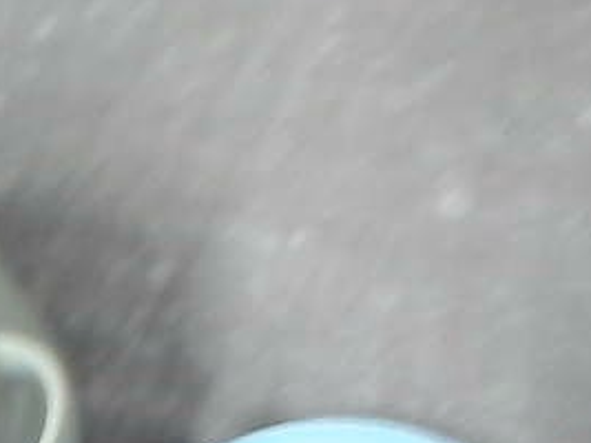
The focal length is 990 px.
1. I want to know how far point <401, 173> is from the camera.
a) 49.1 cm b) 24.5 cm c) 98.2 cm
a
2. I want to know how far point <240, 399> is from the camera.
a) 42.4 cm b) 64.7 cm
a
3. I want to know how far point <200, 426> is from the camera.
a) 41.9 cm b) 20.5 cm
a
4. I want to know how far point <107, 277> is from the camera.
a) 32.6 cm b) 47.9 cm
b
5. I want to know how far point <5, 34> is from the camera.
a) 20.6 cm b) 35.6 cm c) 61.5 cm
c
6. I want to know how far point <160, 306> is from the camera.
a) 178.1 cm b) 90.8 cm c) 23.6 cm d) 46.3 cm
d
